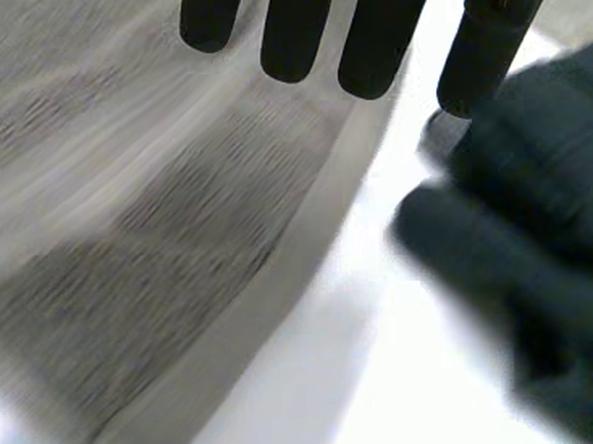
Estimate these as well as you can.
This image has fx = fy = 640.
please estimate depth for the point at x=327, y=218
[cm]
24.5 centimetres.
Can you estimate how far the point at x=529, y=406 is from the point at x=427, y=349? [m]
0.040 metres.
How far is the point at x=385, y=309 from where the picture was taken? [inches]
8.9 inches.
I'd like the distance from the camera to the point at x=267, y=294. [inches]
8.1 inches.
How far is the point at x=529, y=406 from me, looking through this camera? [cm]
22.8 centimetres.
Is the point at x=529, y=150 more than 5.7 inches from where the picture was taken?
Yes.
